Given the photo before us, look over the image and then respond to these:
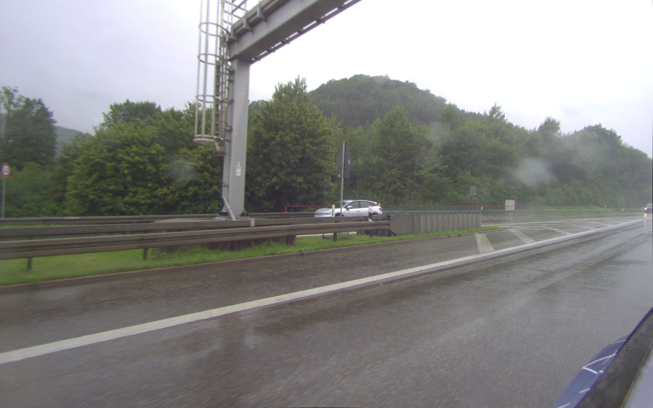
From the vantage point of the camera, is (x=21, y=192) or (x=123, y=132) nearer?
(x=123, y=132)

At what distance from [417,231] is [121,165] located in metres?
18.9

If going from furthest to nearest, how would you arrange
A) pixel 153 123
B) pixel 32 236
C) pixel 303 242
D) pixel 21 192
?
pixel 21 192 > pixel 153 123 > pixel 303 242 > pixel 32 236

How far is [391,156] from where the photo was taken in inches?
2218

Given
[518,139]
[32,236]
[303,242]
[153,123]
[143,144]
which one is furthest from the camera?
[518,139]

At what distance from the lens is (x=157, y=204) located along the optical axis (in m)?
23.2

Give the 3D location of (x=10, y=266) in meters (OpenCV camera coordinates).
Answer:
(-6.80, 1.38, 7.36)

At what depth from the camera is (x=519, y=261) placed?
28.1ft

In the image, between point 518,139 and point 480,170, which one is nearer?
point 480,170

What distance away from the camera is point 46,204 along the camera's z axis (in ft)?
144

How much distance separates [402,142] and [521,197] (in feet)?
57.0

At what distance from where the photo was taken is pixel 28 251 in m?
6.12

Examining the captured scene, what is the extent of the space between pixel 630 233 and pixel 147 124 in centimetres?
3138

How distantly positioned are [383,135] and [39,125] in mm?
61656

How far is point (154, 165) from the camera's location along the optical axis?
2400 centimetres

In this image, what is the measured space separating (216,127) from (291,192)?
634 inches

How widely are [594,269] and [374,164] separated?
47585 millimetres

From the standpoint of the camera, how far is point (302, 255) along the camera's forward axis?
30.9ft

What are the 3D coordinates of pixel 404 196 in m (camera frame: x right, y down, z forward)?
(11.66, -0.58, 47.74)

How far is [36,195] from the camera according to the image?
44635 millimetres

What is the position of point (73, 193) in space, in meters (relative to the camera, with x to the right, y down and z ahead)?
(-15.53, -0.40, 21.08)

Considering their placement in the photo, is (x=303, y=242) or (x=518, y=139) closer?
(x=303, y=242)

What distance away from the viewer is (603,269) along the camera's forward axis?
7610mm
